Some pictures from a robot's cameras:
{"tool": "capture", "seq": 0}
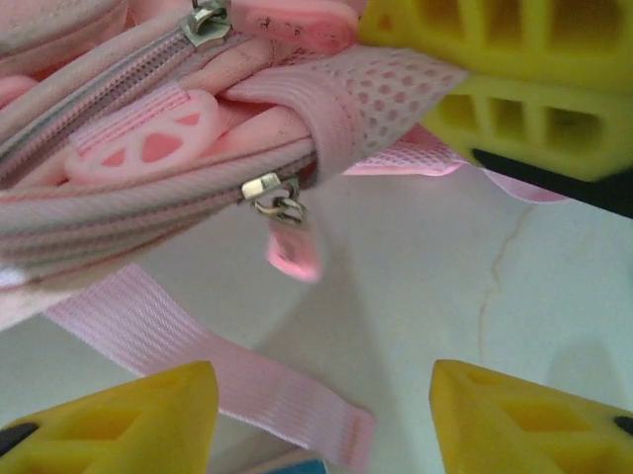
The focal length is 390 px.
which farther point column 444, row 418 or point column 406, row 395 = Point column 406, row 395
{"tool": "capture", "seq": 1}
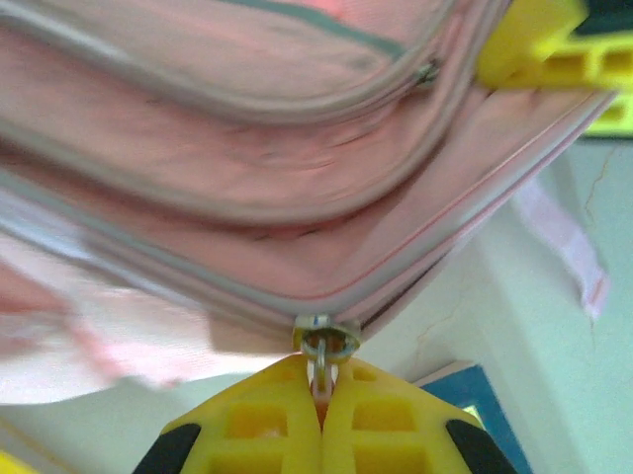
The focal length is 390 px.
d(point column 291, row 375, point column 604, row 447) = 21.5 centimeters
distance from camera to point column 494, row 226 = 23.0 centimeters
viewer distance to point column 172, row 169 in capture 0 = 7.4 centimeters
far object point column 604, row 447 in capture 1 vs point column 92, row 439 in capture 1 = Point column 604, row 447 in capture 1
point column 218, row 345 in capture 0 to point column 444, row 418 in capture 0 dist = 11.3 centimeters
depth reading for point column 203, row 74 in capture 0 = 8.8 centimeters
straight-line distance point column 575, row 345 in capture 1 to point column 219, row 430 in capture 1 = 22.5 centimeters
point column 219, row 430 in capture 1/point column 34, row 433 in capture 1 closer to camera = Point column 219, row 430 in capture 1
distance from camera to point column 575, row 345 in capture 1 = 21.6 centimeters
